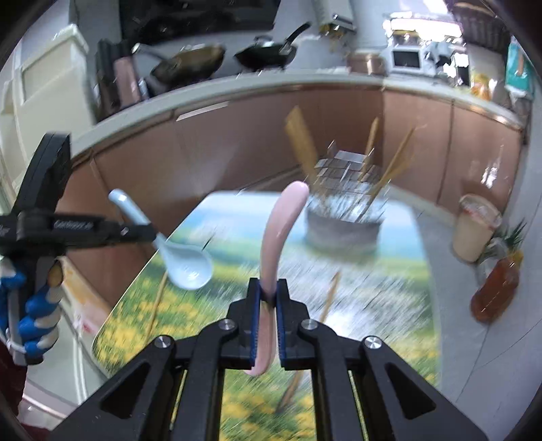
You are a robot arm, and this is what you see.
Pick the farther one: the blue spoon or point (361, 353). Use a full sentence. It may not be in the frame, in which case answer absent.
Checking the blue spoon against point (361, 353), the farther from the camera turns out to be the blue spoon.

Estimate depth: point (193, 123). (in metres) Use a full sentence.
The depth of point (193, 123) is 0.512 m.

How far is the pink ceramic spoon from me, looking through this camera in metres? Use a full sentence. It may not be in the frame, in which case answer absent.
The camera sees the pink ceramic spoon at a depth of 0.093 m.

